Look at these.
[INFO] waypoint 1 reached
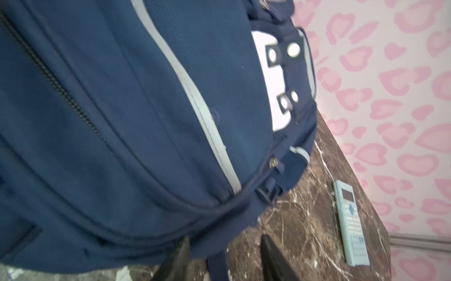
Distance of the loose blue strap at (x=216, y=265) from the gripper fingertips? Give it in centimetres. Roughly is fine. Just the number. 11
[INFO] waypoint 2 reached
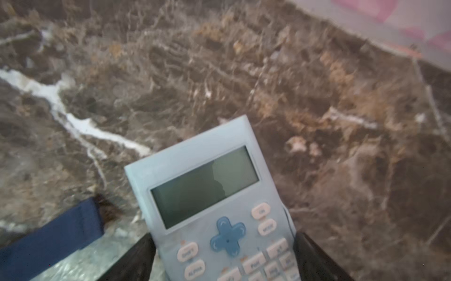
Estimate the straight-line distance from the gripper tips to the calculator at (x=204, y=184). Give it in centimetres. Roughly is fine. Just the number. 3
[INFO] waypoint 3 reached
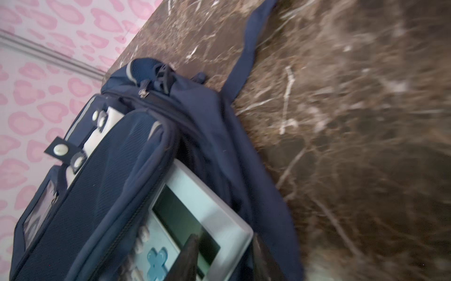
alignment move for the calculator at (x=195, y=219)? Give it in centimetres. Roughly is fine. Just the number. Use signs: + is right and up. (-2, 0)
